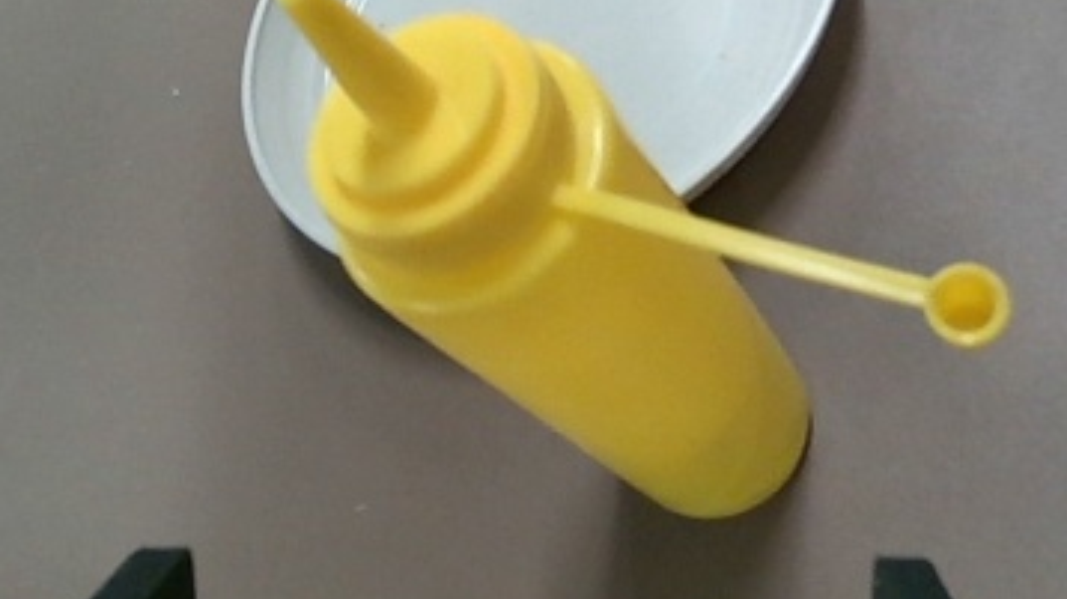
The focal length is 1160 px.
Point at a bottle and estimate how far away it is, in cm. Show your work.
Position in the image: (558, 281)
Endpoints: (406, 323), (641, 155)
Apparent size = √((641 − 406)² + (323 − 155)²) = 289 px
Actual size ≈ 4.3 cm
Depth = focal length × actual size / apparent size = 1160 × 4.3 / 289 = 17.3 cm
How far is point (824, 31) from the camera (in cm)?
33.1
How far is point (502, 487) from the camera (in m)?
0.300
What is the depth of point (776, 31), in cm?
32.2
